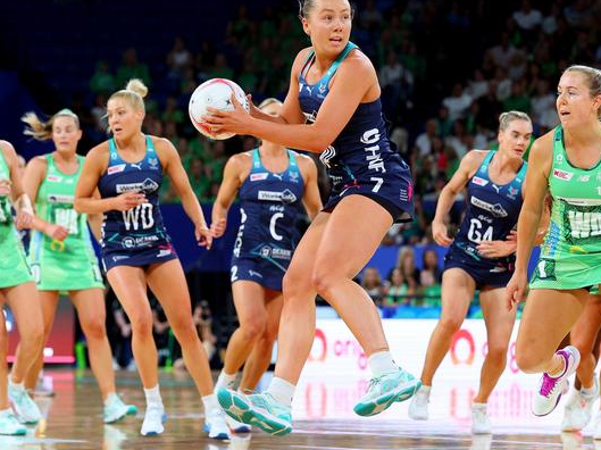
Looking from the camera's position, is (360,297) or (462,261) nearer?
(360,297)

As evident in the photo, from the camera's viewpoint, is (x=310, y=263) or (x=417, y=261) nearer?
(x=310, y=263)

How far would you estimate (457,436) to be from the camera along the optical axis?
54.0 ft

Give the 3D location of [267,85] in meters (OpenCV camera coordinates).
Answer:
(-0.50, -2.12, 38.78)

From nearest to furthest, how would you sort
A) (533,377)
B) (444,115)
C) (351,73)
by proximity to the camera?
1. (351,73)
2. (533,377)
3. (444,115)

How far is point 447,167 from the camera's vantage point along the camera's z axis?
34.4 m

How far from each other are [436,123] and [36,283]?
16.8m

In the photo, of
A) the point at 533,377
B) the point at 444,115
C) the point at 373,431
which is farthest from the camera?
the point at 444,115

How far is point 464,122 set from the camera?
3620 centimetres

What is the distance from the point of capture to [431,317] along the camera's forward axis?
99.5ft

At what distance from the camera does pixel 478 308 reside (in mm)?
30899

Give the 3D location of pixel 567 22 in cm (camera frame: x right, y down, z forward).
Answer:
(399, -303, 3807)

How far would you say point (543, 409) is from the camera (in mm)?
14137

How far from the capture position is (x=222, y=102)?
11.2 metres

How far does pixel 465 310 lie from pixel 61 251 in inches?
149

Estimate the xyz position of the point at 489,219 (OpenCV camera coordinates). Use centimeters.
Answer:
(132, -4, 1779)

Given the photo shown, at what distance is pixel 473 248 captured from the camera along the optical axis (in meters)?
17.7

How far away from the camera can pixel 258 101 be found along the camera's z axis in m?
37.3

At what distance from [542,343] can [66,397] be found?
11.8m

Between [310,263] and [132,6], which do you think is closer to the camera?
[310,263]

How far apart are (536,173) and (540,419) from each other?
630cm

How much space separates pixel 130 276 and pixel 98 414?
3.92 metres

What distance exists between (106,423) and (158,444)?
121 inches
